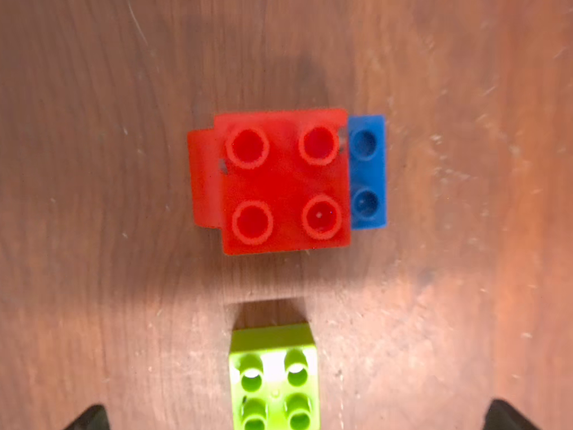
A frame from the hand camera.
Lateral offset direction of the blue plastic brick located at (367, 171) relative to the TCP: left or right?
right
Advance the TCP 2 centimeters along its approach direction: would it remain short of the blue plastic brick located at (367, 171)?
yes
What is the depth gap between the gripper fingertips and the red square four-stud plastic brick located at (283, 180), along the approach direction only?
0.021 meters
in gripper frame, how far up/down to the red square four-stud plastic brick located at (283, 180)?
0.050 meters up
